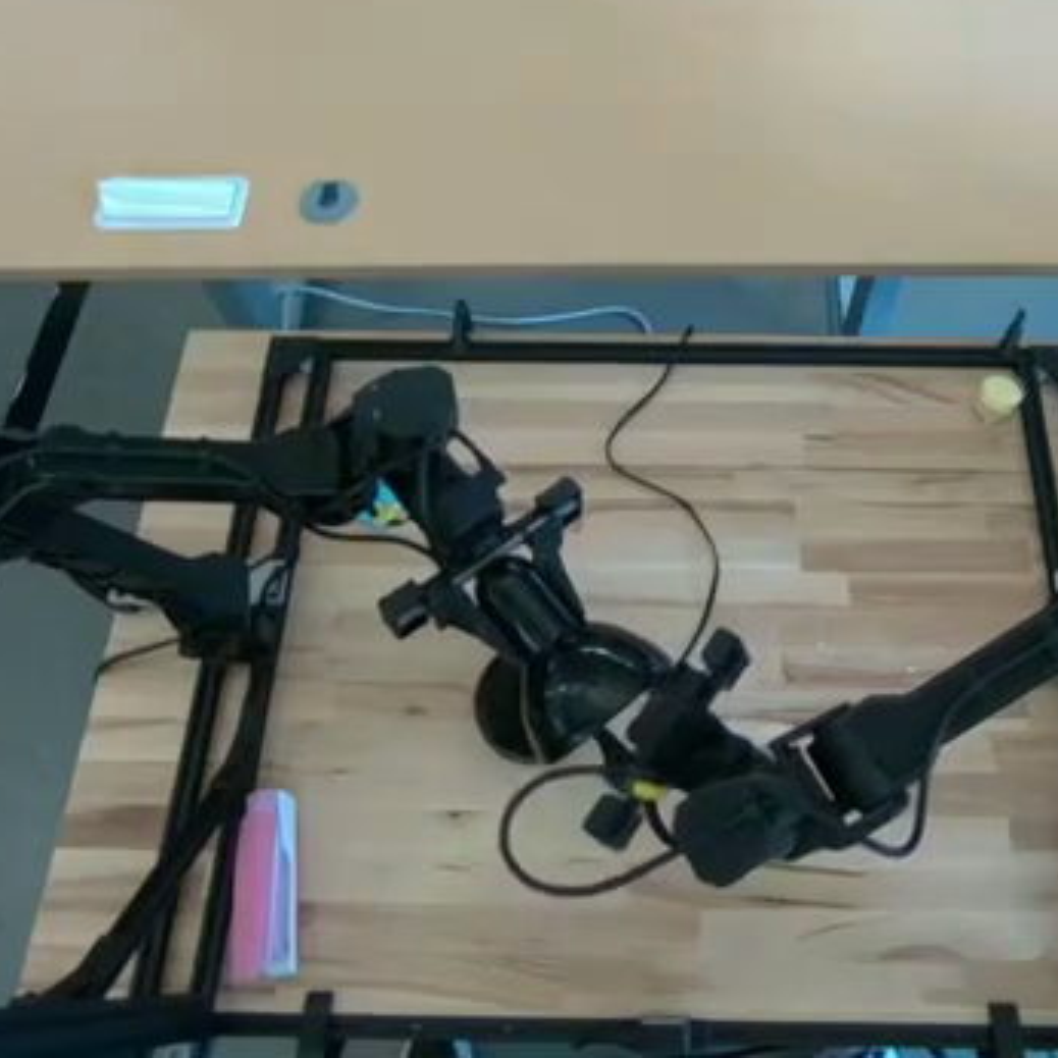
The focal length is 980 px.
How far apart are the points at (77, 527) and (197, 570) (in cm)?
13.6
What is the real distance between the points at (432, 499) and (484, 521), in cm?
7.5
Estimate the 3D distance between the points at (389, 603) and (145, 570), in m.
0.269
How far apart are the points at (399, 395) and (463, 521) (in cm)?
10.5
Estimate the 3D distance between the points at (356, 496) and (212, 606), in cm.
25.4
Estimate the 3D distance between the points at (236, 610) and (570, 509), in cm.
37.8
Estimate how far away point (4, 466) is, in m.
0.711
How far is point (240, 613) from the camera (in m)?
0.925
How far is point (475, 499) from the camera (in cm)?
70.9
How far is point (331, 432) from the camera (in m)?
0.790
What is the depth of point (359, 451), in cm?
75.4
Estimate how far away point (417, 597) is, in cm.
72.9
